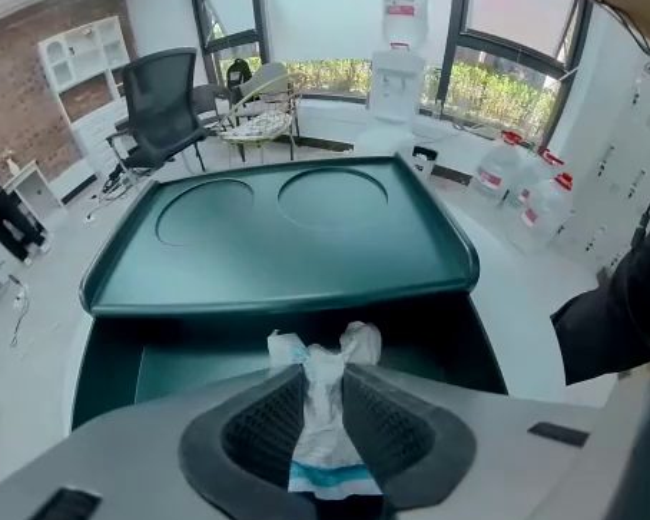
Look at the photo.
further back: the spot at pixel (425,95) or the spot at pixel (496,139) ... The spot at pixel (425,95).
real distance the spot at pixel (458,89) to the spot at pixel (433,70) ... 0.32 m.
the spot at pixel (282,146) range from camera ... 2.44 m.
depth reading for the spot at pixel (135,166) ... 1.22 m.
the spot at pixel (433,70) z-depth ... 1.61 m.
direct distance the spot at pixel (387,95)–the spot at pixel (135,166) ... 1.98 m.
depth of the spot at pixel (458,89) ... 1.66 m.
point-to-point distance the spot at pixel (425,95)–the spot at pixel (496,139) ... 0.85 m.
